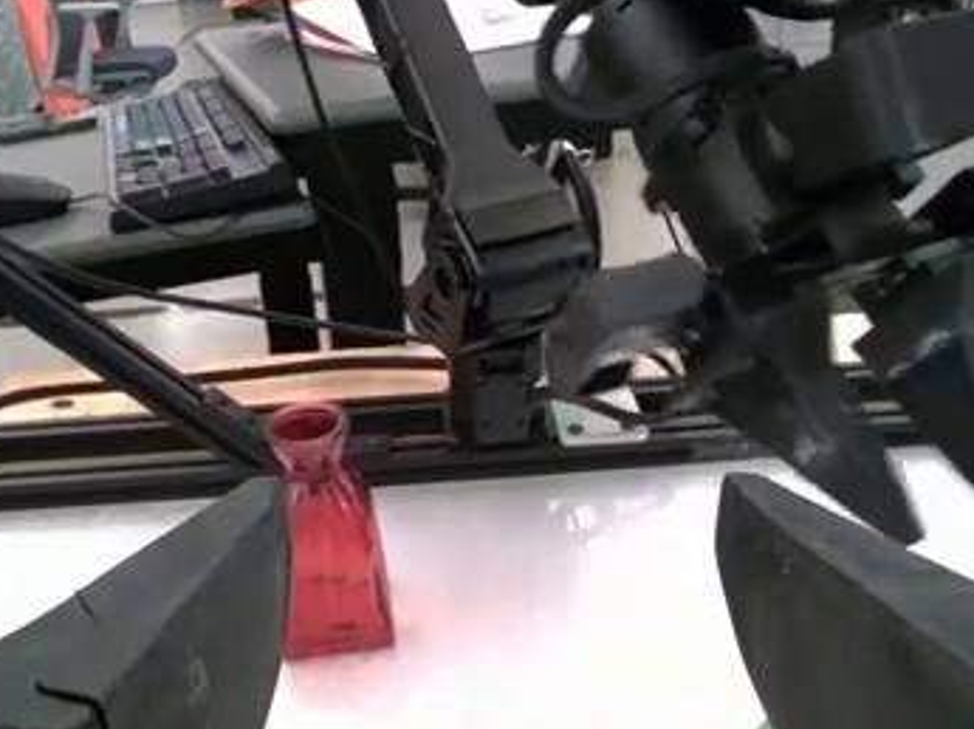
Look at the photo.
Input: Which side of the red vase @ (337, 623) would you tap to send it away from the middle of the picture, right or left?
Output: Right
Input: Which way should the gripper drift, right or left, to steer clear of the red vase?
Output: Right
